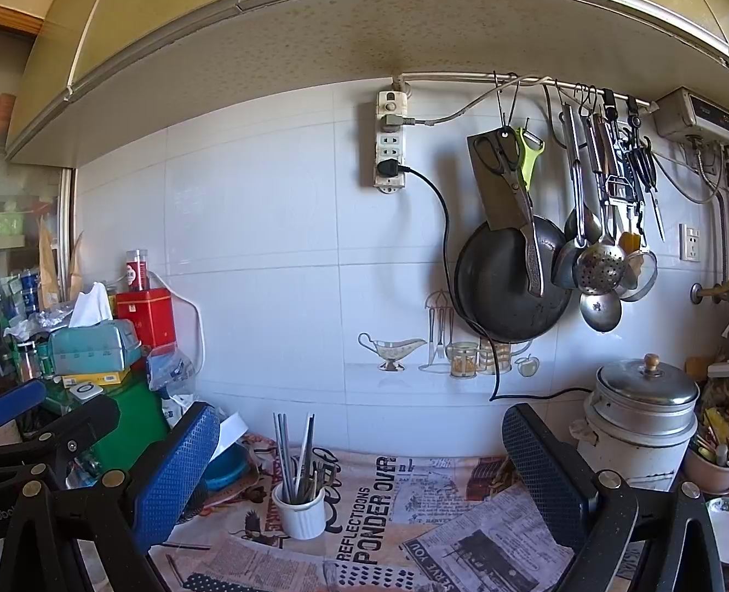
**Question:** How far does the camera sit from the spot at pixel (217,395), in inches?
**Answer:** 29.5 inches

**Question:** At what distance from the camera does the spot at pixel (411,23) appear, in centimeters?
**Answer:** 39.5 centimeters

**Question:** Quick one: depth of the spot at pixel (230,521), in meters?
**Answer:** 0.514 meters

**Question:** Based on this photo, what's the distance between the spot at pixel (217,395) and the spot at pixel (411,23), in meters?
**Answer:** 0.872 meters

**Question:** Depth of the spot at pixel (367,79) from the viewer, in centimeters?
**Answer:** 59.6 centimeters

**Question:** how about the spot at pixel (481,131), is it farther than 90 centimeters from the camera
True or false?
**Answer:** False

